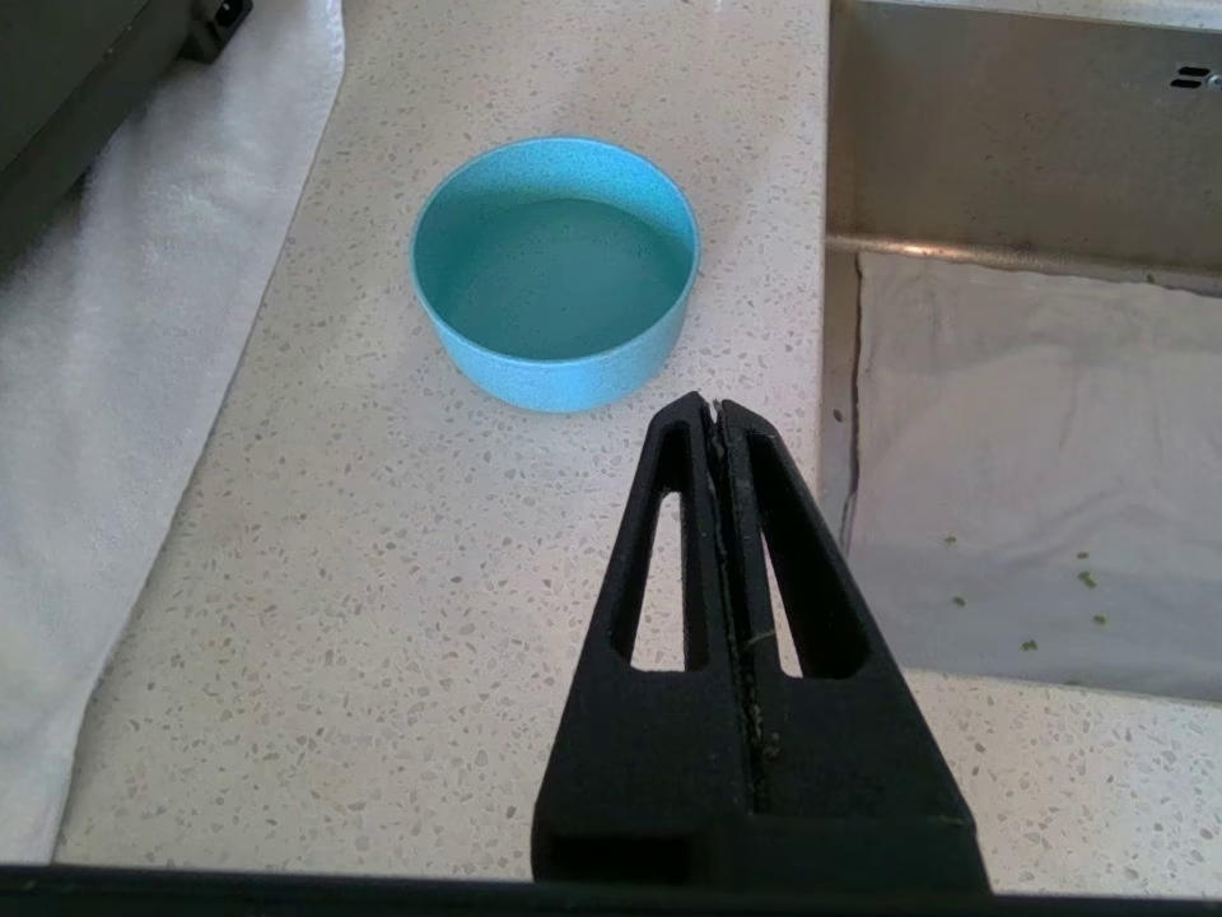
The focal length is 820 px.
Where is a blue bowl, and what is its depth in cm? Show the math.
Pixel: (555, 240)
Edges: (506, 400), (593, 141)
Size in the image = √((593 - 506)² + (400 - 141)²) = 273 px
True size ≈ 12.0 cm
Distance = focal length · true size / size in the image = 820 · 12.0 / 273 = 36.0 cm
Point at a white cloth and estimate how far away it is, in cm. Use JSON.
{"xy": [5, 454], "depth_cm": 32.7}
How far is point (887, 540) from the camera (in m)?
0.388
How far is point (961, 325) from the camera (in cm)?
45.9
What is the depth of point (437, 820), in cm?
28.4
